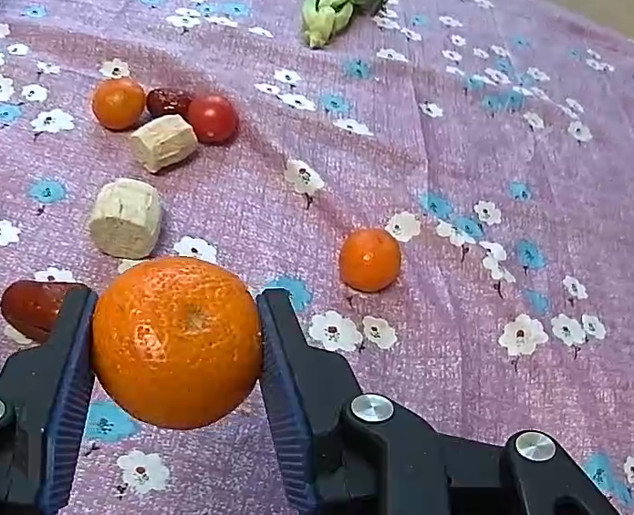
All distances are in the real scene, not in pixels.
the spot at pixel (401, 333) to the spot at pixel (187, 427) dist: 19 cm
more distant of the spot at pixel (232, 56) / the spot at pixel (28, 231): The spot at pixel (232, 56)
lens-to-spot at pixel (401, 333) distance: 29 cm
the spot at pixel (127, 282) range from camera: 11 cm
measured depth of the spot at pixel (238, 48): 41 cm
the spot at pixel (187, 427) camera range: 11 cm
lens-to-spot at pixel (390, 262) distance: 28 cm
